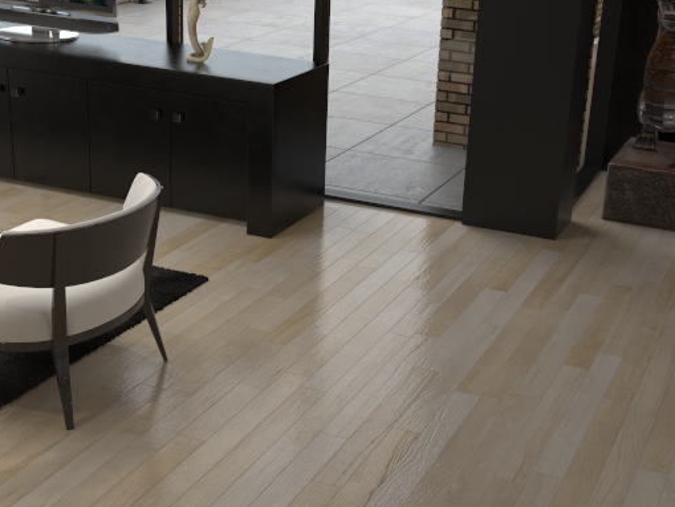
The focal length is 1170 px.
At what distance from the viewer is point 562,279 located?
525 centimetres

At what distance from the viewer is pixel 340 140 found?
6.19 meters

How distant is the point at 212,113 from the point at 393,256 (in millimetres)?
1100

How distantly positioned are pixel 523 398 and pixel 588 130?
297 cm

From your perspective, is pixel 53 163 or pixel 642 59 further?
pixel 642 59

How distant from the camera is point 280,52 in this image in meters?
6.18

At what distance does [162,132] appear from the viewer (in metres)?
5.78

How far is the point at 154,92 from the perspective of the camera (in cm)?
573

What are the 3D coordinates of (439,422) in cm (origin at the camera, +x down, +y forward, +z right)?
(57, 392, 35)

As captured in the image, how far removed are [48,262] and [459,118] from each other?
9.18ft

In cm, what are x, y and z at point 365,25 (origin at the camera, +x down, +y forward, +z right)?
(-114, 594, 14)

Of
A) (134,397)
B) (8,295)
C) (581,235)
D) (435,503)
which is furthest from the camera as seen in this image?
(581,235)

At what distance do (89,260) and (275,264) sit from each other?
1.65m

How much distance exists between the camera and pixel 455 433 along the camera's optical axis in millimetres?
3854

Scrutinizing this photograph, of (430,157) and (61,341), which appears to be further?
(430,157)

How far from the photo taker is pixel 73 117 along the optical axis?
235 inches

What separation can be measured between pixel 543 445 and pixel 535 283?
1.50 meters

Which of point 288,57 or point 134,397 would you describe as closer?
point 134,397

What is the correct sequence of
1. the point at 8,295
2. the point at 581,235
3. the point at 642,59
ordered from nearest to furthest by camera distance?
the point at 8,295
the point at 581,235
the point at 642,59

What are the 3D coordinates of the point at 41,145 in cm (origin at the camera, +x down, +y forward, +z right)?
(-55, 609, -149)

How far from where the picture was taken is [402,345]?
4.51 meters

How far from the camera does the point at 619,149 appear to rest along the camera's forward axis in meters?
6.95

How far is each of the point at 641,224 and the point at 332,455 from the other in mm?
2948
